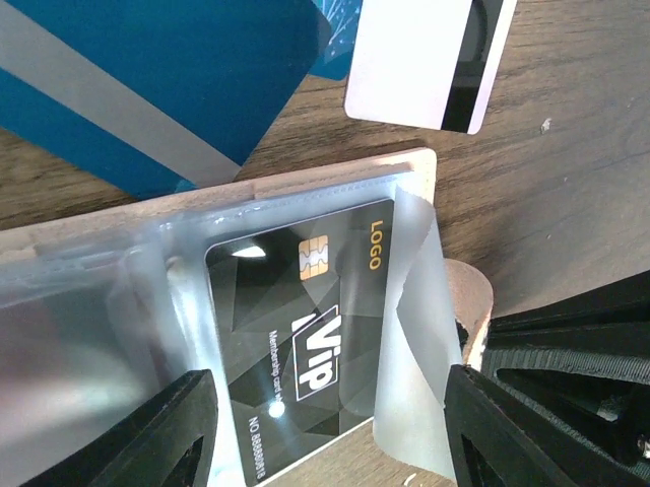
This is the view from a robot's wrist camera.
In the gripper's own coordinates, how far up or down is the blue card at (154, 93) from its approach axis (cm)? up: 6.6
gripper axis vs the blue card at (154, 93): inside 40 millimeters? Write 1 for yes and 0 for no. 0
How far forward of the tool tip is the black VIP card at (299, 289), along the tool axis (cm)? 1.8
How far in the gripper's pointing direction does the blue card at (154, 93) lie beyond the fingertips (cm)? 0.8
